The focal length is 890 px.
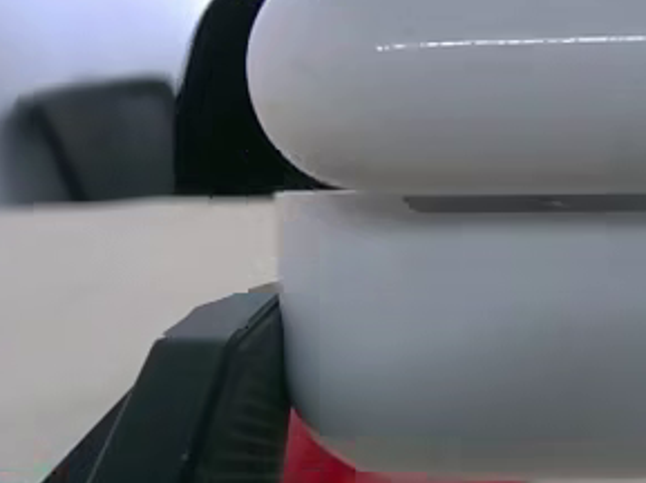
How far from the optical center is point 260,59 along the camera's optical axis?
0.085m

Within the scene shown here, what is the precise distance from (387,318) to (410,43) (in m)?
0.026

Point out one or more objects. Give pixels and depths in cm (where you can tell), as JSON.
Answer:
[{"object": "person", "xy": [235, 79]}, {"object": "case", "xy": [530, 224], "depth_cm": 8.4}]

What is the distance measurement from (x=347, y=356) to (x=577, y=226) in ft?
0.085

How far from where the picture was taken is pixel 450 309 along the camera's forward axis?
8.5 centimetres

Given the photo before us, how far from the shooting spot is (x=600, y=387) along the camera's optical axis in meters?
0.082

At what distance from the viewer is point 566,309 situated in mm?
82

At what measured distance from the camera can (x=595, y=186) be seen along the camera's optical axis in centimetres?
8.0

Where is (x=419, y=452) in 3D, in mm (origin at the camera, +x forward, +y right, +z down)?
(88, 10, 21)

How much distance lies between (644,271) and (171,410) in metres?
0.044

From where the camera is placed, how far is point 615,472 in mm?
84

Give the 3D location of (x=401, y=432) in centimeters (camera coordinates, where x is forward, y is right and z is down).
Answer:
(8.8, 0.8, 1.9)

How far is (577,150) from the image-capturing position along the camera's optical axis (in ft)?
0.253

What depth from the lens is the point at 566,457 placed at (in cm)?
8.4
